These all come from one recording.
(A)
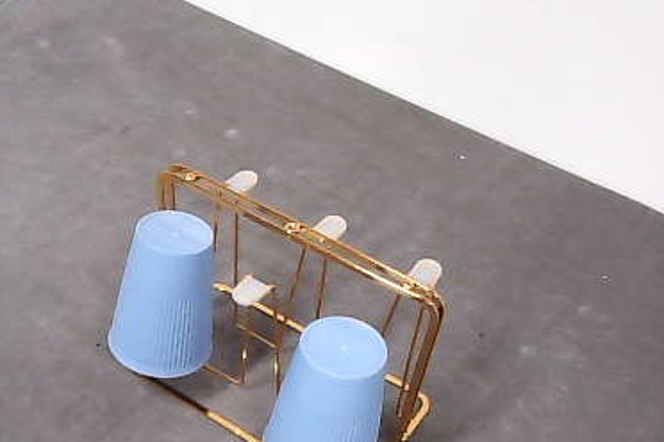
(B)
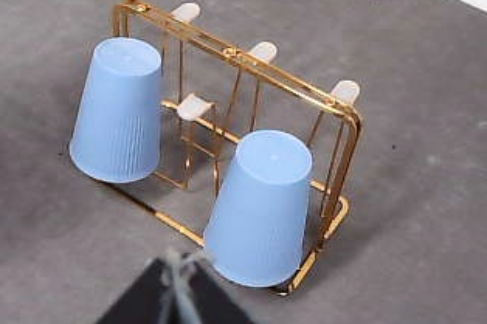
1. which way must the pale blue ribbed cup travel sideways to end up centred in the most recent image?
right
